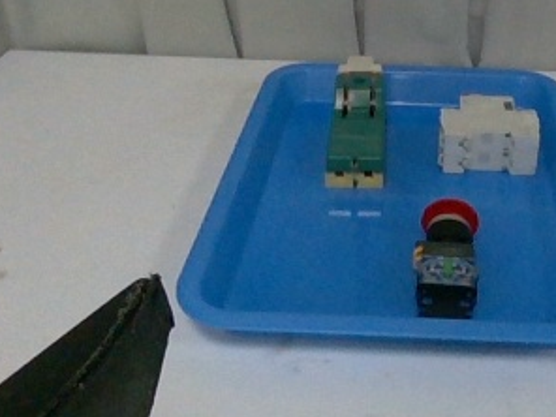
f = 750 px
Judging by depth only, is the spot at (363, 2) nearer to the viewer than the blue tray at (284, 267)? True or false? false
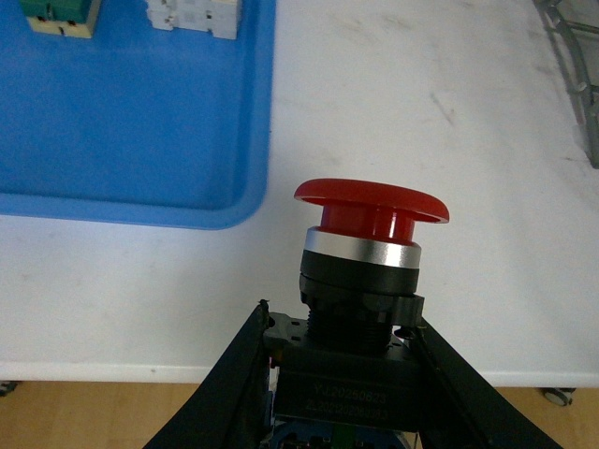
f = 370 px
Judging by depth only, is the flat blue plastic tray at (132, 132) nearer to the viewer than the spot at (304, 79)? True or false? true
